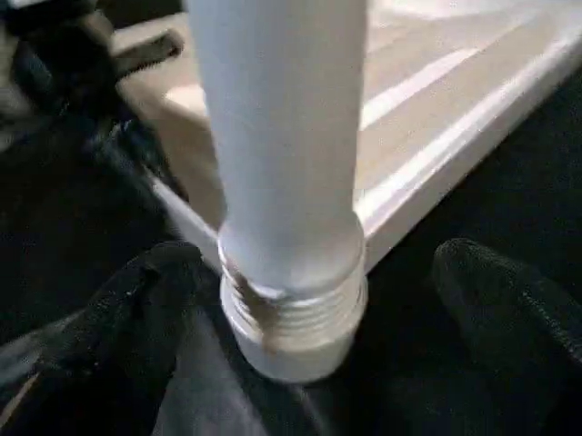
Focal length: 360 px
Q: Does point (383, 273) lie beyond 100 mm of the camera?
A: yes
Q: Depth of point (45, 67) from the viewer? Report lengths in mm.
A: roughly 181 mm
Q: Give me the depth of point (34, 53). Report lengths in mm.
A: roughly 181 mm
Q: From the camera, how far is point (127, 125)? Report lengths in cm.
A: roughly 20.1 cm
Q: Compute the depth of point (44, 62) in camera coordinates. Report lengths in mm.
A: roughly 181 mm
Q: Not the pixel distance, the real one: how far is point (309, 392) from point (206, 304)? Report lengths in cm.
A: roughly 6.1 cm
